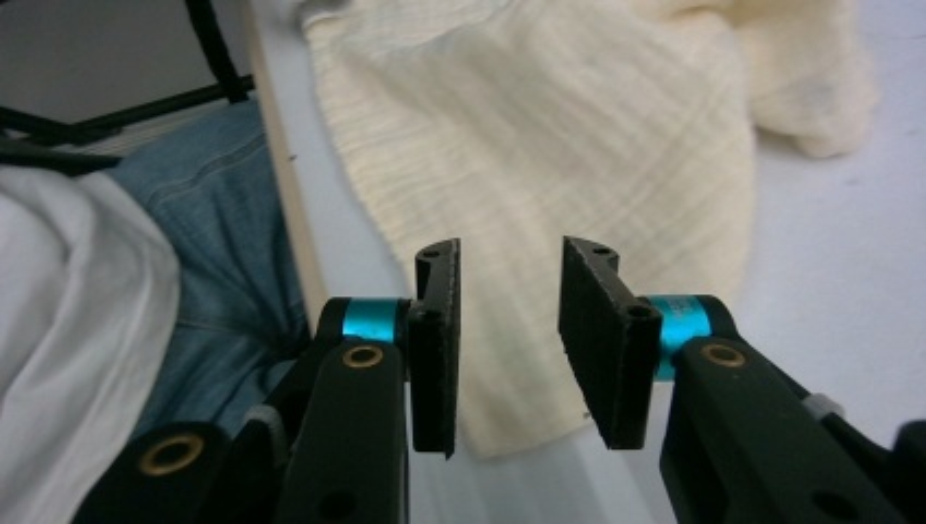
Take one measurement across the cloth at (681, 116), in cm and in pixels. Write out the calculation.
Actual size ≈ 19.1 cm
Opposite edges: (392, 247), (856, 37)
Size in pixels = √((856 − 392)² + (247 − 37)²) = 509 px
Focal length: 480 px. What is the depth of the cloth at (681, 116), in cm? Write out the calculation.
Depth = focal length × actual size ÷ size in pixels = 480 × 19.1 ÷ 509 = 18.0 cm
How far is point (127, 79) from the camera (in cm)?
136.1
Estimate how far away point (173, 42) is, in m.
1.447
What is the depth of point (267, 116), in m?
0.240
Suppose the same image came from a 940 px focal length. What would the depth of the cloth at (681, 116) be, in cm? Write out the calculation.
Depth = focal length × actual size ÷ size in pixels = 940 × 19.1 ÷ 509 = 35.3 cm
